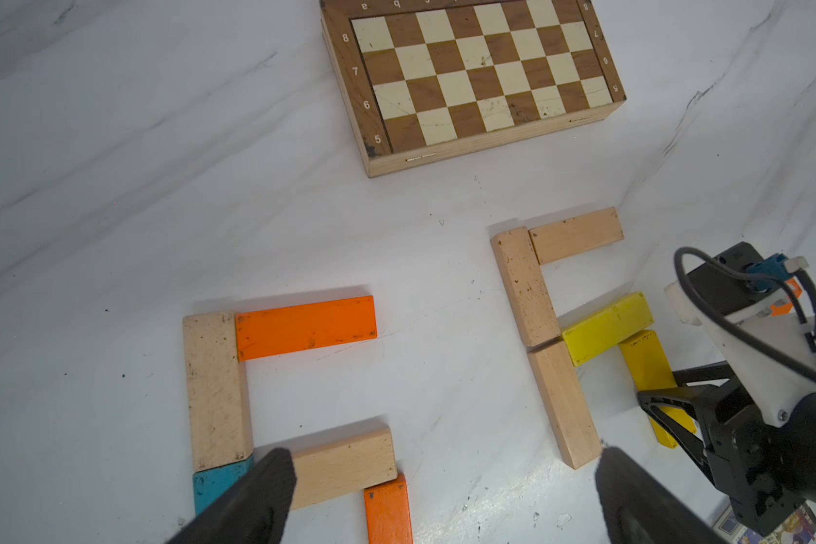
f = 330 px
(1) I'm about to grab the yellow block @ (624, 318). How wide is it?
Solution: 3.1cm
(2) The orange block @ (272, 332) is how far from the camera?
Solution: 21.8cm
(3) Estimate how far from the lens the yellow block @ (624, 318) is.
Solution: 28.2cm
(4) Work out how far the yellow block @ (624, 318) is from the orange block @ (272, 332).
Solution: 27.7cm
